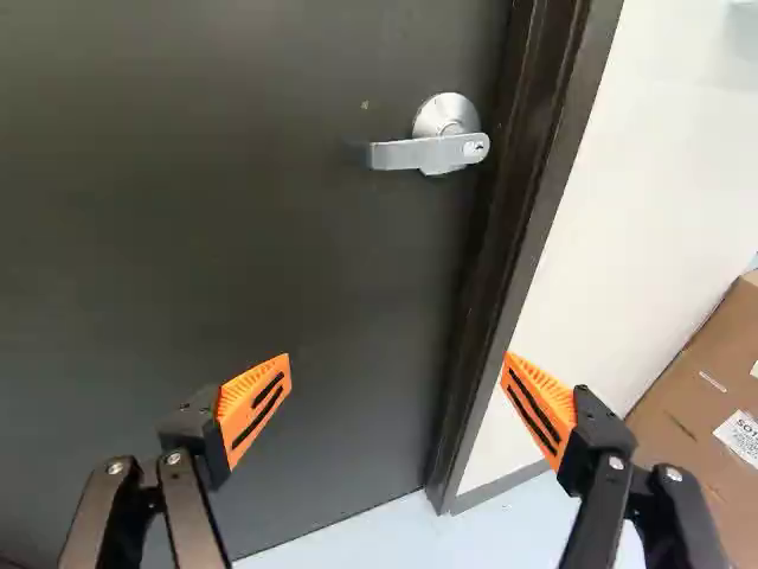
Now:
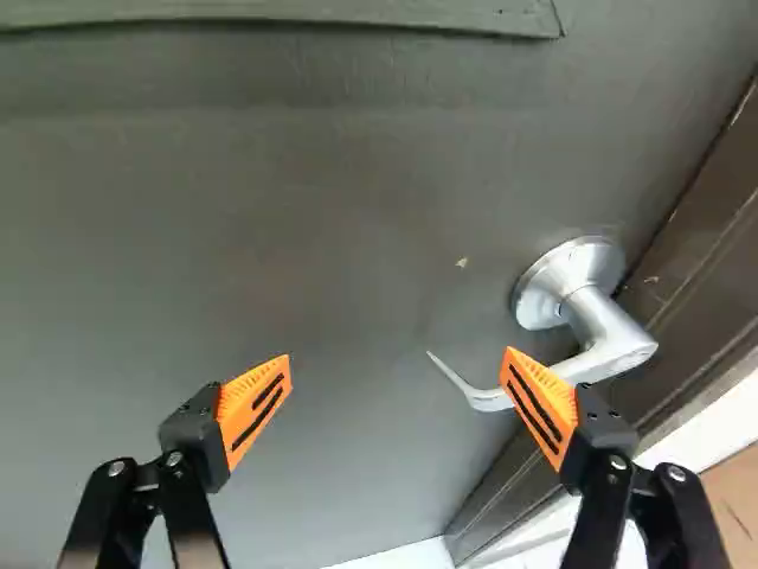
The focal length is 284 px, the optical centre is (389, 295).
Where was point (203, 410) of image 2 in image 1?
on the gripper
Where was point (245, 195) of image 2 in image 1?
[222, 30]
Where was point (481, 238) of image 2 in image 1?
[374, 83]
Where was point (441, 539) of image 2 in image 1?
[422, 492]
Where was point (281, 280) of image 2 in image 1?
[244, 102]
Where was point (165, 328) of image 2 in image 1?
[166, 140]
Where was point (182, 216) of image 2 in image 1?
[185, 43]
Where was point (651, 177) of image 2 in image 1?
[475, 45]
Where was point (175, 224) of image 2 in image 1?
[180, 49]
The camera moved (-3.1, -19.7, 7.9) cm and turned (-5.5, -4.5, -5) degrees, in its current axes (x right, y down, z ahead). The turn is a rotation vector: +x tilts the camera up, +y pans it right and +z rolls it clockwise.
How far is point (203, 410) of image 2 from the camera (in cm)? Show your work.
Same point in image 1: it moves with the camera, so can't triangulate
Estimated depth ≈ 11.0 cm
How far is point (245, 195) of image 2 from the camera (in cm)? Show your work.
Same point in image 1: (222, 30)
Lens distortion: small
Corrected for the turn = (222, 30) rotated by (5.5, 4.5, 5) degrees = (261, -27)
Shift in y = -27 − 195 = -222 px
Pixels from centre = -27 − 295 = -322 px
Depth = (focal length × move down − pixels from centre × move ahead) / shift = (284 × (-19.7) − (-322) × 7.9) / (-222) = (-5594.8 − (-2543.8)) / (-222) = -3051 / (-222) = 13.7 cm
